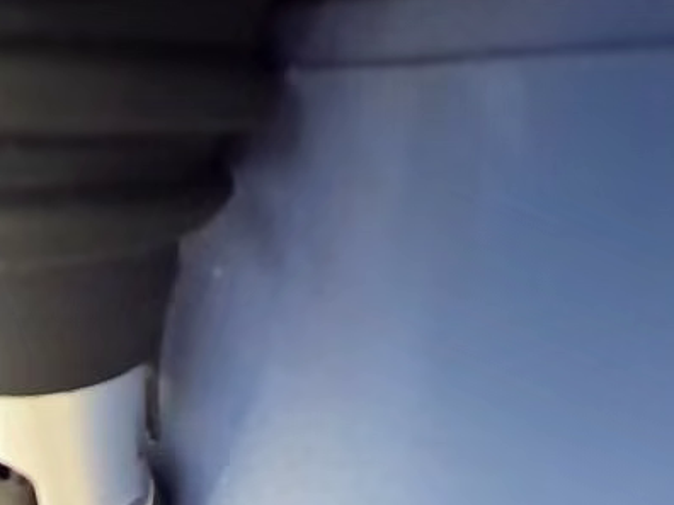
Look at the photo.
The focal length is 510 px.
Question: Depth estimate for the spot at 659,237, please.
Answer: Around 69 mm.

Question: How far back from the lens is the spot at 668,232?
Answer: Around 68 mm.

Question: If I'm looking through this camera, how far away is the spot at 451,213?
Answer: Around 79 mm.

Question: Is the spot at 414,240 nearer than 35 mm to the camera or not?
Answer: No.

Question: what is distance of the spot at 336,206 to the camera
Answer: Around 87 mm.

